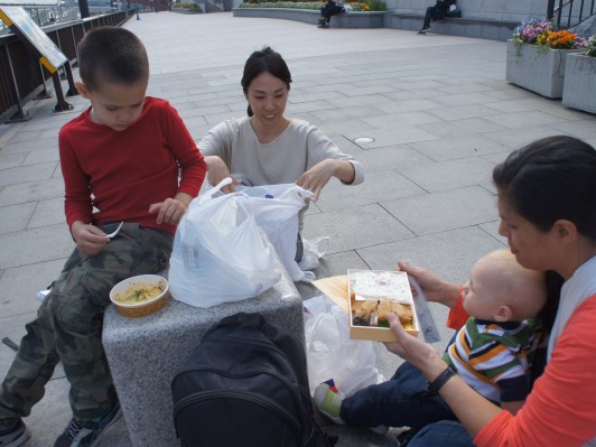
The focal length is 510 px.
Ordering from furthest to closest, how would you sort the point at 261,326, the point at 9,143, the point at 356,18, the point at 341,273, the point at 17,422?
1. the point at 356,18
2. the point at 9,143
3. the point at 341,273
4. the point at 17,422
5. the point at 261,326

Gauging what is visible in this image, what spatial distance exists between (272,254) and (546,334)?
0.98 metres

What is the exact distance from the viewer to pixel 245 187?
8.45ft

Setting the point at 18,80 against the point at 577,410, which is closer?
the point at 577,410

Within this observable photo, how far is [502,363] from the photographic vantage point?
5.21 feet

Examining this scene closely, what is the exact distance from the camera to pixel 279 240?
8.16 feet

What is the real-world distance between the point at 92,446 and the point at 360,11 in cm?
2009

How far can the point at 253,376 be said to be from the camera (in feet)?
4.97

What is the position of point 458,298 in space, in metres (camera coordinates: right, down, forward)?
(0.62, 0.29, 1.94)

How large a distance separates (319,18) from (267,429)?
21750 millimetres

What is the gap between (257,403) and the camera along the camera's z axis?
1.46 meters

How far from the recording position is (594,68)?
6208 millimetres

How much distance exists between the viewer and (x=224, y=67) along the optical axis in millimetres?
12173

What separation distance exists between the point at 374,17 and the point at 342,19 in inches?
49.8

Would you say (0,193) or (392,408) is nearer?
(392,408)

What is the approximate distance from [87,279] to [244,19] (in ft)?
102

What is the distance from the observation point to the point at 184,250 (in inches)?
71.5

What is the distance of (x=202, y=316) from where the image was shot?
178 cm

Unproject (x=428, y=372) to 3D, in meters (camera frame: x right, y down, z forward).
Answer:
(0.39, 0.45, 1.51)

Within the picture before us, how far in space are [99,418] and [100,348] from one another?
32cm

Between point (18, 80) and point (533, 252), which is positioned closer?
point (533, 252)

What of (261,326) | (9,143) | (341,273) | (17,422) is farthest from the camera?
(9,143)

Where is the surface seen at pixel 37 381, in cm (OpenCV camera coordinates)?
(-106, 64, 209)
